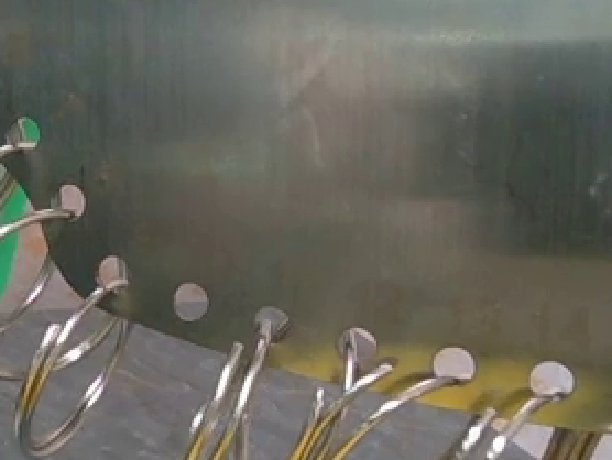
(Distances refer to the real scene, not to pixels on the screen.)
What is the direct line distance between point (313, 276) and point (161, 29)? 1.6in
Roughly how far is point (610, 91) from point (551, 406) in the actual scene? 1.6in
Compare point (73, 67) with point (5, 412): which one is closer to the camera? Point (73, 67)
Distance between point (5, 412) and point (179, 432) please 4.3in
How far back from the lens is point (161, 29)? 4.9in
So is point (551, 406) further from the camera than 10in, would you say? Answer yes or no. No
